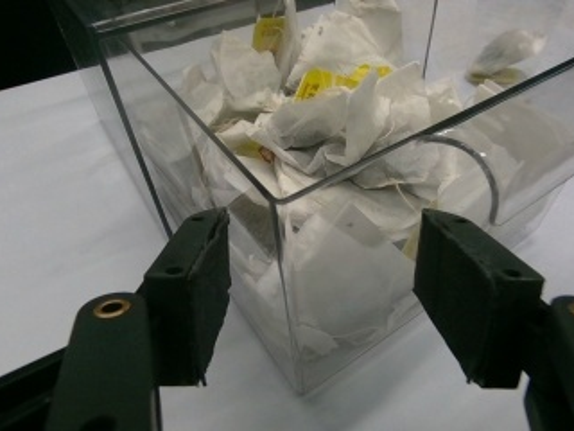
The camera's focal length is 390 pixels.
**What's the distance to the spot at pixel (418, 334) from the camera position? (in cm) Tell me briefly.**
The spot at pixel (418, 334) sits 16.0 cm from the camera.

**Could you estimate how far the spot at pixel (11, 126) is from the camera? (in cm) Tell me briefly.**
The spot at pixel (11, 126) sits 31.5 cm from the camera.

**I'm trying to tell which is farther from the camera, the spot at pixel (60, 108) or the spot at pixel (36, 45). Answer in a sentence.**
Given the spot at pixel (60, 108) and the spot at pixel (36, 45), the farther one from the lens is the spot at pixel (36, 45).

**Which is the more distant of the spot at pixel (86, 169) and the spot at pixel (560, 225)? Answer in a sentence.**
Checking the spot at pixel (86, 169) against the spot at pixel (560, 225), the farther from the camera turns out to be the spot at pixel (86, 169).

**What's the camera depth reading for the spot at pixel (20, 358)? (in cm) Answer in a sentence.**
The estimated depth of the spot at pixel (20, 358) from the camera is 16.6 cm.

